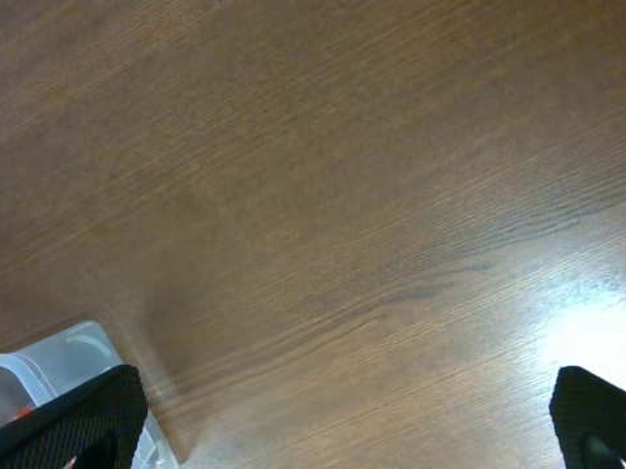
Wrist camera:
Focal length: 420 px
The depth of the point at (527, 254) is thirteen inches.
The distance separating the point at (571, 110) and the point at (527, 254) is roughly five inches.
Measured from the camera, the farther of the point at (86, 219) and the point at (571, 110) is the point at (86, 219).
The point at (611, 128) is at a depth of twelve inches.
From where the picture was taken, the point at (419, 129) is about thirteen inches away.
